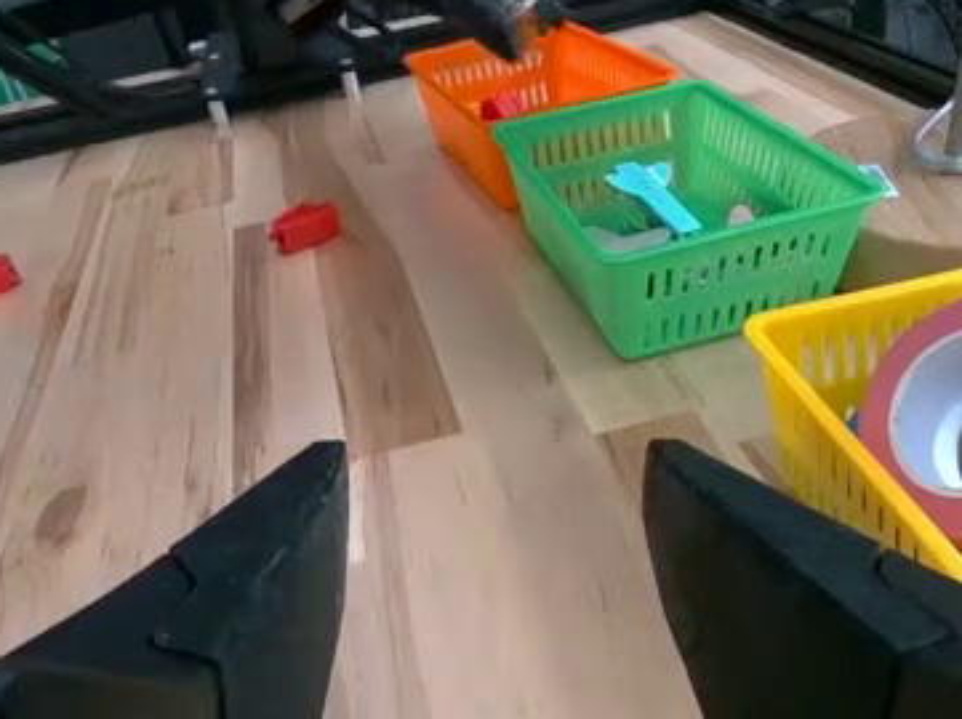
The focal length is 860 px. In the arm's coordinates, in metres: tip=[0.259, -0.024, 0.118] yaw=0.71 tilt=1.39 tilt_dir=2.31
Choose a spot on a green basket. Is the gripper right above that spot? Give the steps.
Green basket: pixel (731, 275)
Spot straight below the gripper: below the image
Error right in the image ≈ 0.088 m
Error up in the image ≈ 0.202 m
Image right, in the arm's axes = (cos(yaw), sin(yaw)) = (cos(0.71), sin(0.71)) = (0.758, 0.652)
Image up, in the arm's axes = (-sin(yaw), cos(yaw)) = (-0.652, 0.758)
Move = error right · image right + error up · image up = 0.088 · (0.758, 0.652) + 0.202 · (-0.652, 0.758) = (-0.065, 0.210) m
Target = tip + move = (0.259, -0.024) + (-0.065, 0.210) = (0.194, 0.186) m
Distance to move = √((-0.065)² + 0.210²) = 0.220 m
Lined up (within 0.02 m)? 0.220 ≥ 0.02, so no
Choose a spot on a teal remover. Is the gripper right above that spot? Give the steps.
Teal remover: pixel (648, 187)
Spot straight below the gripper: below the image
Error right in the image ≈ 0.072 m
Error up in the image ≈ 0.272 m
Image right, in the arm's axes = (cos(yaw), sin(yaw)) = (cos(0.71), sin(0.71)) = (0.758, 0.652)
Image up, in the arm's axes = (-sin(yaw), cos(yaw)) = (-0.652, 0.758)
Move = error right · image right + error up · image up = 0.072 · (0.758, 0.652) + 0.272 · (-0.652, 0.758) = (-0.123, 0.253) m
Target = tip + move = (0.259, -0.024) + (-0.123, 0.253) = (0.136, 0.229) m
Distance to move = √((-0.123)² + 0.253²) = 0.281 m
Lined up (within 0.02 m)? 0.281 ≥ 0.02, so no
